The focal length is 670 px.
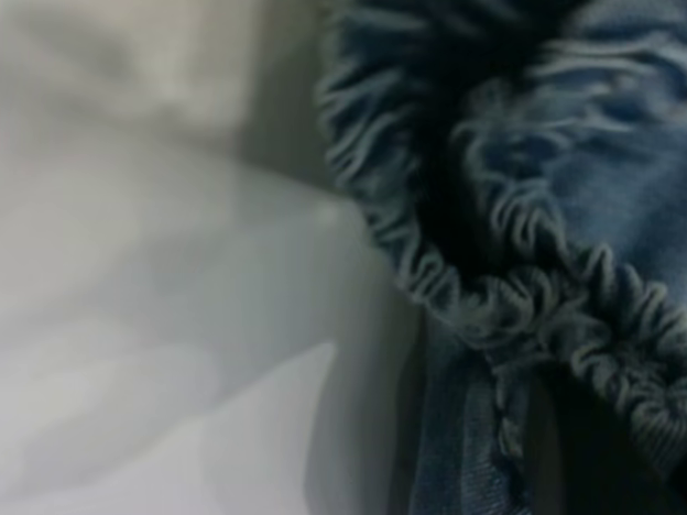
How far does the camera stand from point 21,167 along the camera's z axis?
0.329 ft

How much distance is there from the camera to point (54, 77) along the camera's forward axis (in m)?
0.10

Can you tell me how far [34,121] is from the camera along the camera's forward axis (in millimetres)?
99

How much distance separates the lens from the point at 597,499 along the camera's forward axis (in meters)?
0.08

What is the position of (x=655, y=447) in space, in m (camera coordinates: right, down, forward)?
(0.047, 0.029, 0.101)

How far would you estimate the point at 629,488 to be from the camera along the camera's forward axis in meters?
0.09

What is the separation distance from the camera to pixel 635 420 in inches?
4.23

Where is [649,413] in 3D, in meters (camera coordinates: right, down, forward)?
(0.049, 0.025, 0.107)

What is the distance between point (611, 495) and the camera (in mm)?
84

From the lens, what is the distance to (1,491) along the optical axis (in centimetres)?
12.1

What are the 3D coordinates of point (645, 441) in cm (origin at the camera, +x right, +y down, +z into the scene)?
(4.6, 2.8, 10.4)

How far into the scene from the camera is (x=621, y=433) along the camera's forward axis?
4.11 inches
